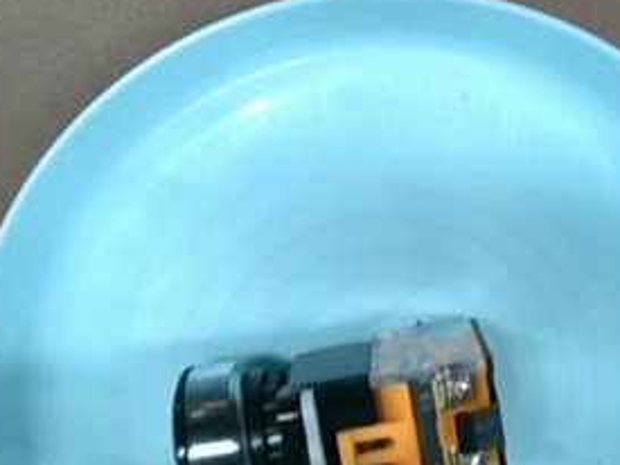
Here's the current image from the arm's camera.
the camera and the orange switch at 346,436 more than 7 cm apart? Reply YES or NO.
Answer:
YES.
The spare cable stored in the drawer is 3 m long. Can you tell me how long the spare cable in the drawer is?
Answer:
The spare cable in the drawer is 3 m long.
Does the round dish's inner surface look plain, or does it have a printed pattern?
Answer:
Plain, no printed pattern
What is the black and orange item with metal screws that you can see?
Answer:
It looks like an electrical panel switch or push button with a contact block.
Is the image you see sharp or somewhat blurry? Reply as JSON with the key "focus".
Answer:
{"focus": "somewhat blurry"}
